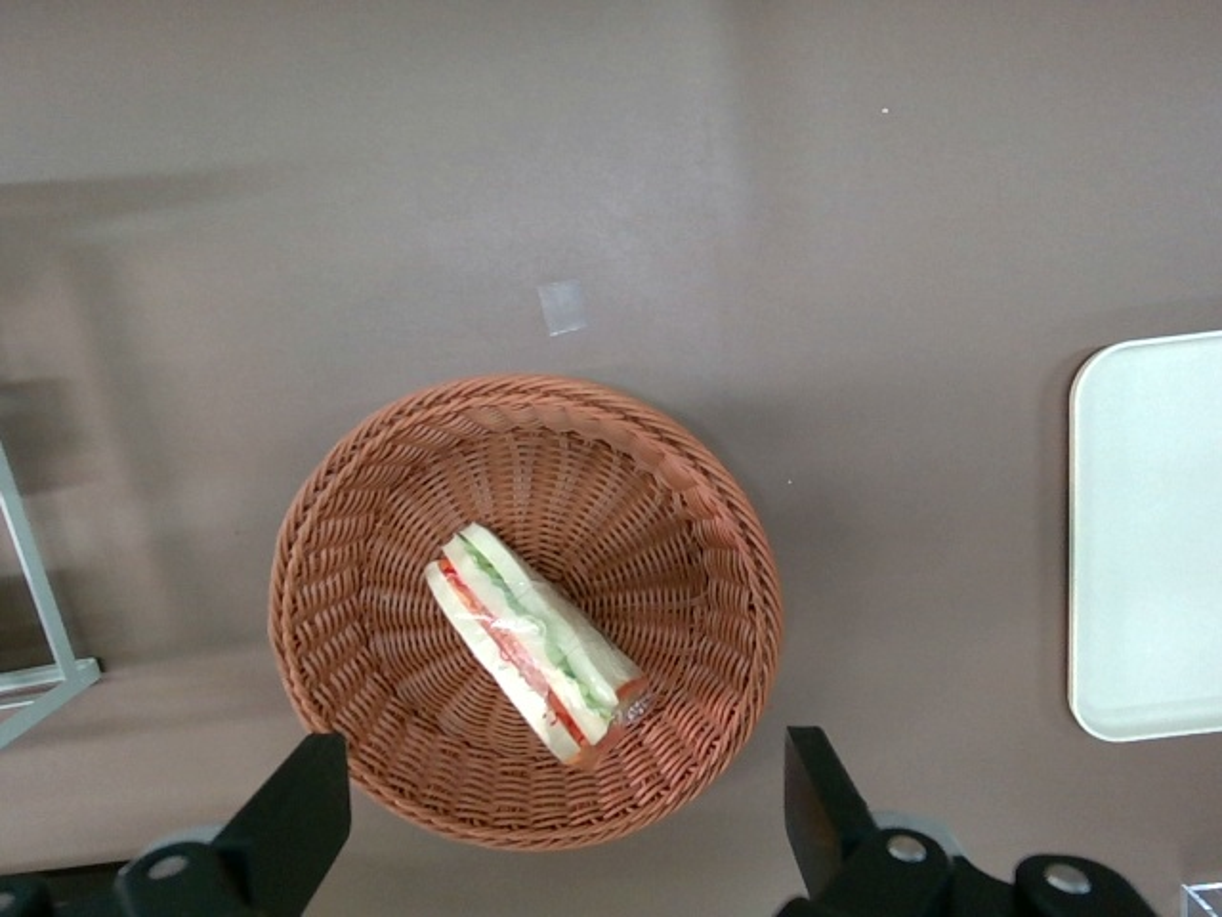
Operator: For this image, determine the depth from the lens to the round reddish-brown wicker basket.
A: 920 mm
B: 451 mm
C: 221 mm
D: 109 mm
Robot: B: 451 mm
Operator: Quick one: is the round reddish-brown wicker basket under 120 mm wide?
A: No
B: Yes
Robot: A: No
